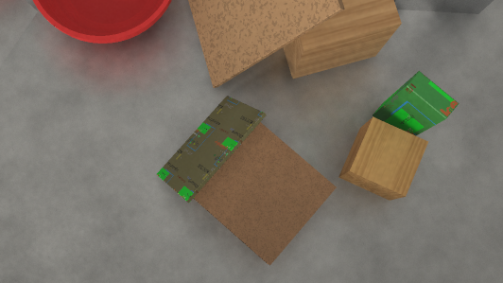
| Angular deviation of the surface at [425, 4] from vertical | 0° |
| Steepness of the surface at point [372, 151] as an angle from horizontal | 0° |
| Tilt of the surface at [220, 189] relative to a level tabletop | 0° |
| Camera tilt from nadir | 10° |
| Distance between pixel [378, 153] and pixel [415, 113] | 0.05 m |
